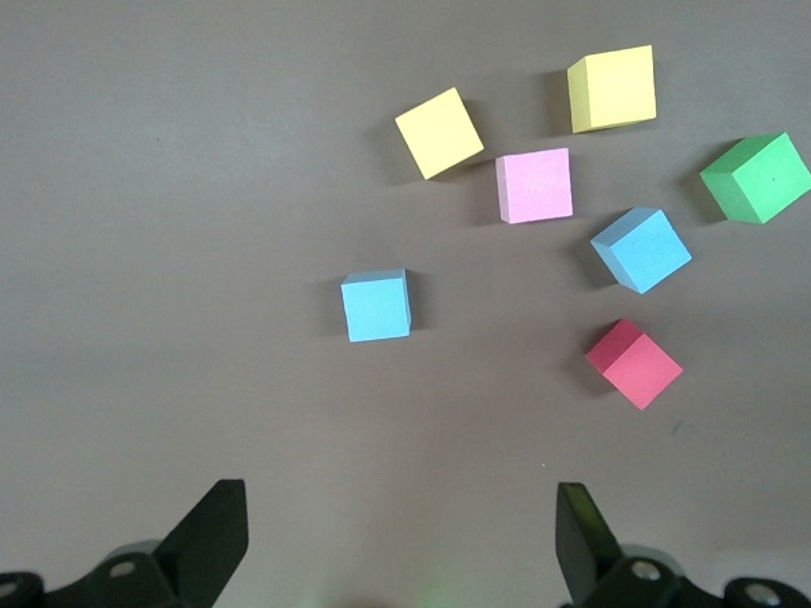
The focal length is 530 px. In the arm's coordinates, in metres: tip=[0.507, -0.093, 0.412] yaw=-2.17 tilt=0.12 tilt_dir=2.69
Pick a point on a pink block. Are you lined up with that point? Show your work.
Pink block: pixel (534, 184)
Where the gripper would land: (418, 291)
Offset right in the image ≈ 0.112 m
Offset up in the image ≈ 0.111 m
Image right, in the arm's axes = (cos(yaw), sin(yaw)) = (cos(-2.17), sin(-2.17)) = (-0.564, -0.826)
Image up, in the arm's axes = (-sin(yaw), cos(yaw)) = (0.826, -0.564)
Move = offset right × image right + offset up × image up = 0.112 × (-0.564, -0.826) + 0.111 × (0.826, -0.564) = (0.029, -0.155) m
Target = tip + move = (0.507, -0.093) + (0.029, -0.155) = (0.536, -0.248) m
Length of the move = √(0.029² + (-0.155)²) = 0.158 m
Lined up (within 0.02 m)? 0.158 ≥ 0.02, so no
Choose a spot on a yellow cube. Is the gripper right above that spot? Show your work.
Yellow cube: pixel (613, 82)
Where the gripper would land: (418, 291)
Offset right in the image ≈ 0.181 m
Offset up in the image ≈ 0.200 m
Image right, in the arm's axes = (cos(yaw), sin(yaw)) = (cos(-2.17), sin(-2.17)) = (-0.564, -0.826)
Image up, in the arm's axes = (-sin(yaw), cos(yaw)) = (0.826, -0.564)
Move = offset right × image right + offset up × image up = 0.181 × (-0.564, -0.826) + 0.200 × (0.826, -0.564) = (0.063, -0.262) m
Target = tip + move = (0.507, -0.093) + (0.063, -0.262) = (0.570, -0.355) m
Length of the move = √(0.063² + (-0.262)²) = 0.269 m
Lined up (within 0.02 m)? 0.269 ≥ 0.02, so no
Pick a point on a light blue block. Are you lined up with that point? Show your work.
Light blue block: pixel (640, 246)
Where the gripper would land: (418, 291)
Offset right in the image ≈ 0.216 m
Offset up in the image ≈ 0.051 m
Image right, in the arm's axes = (cos(yaw), sin(yaw)) = (cos(-2.17), sin(-2.17)) = (-0.564, -0.826)
Image up, in the arm's axes = (-sin(yaw), cos(yaw)) = (0.826, -0.564)
Move = offset right × image right + offset up × image up = 0.216 × (-0.564, -0.826) + 0.051 × (0.826, -0.564) = (-0.080, -0.207) m
Target = tip + move = (0.507, -0.093) + (-0.080, -0.207) = (0.427, -0.300) m
Length of the move = √((-0.080)² + (-0.207)²) = 0.222 m
Lined up (within 0.02 m)? 0.222 ≥ 0.02, so no
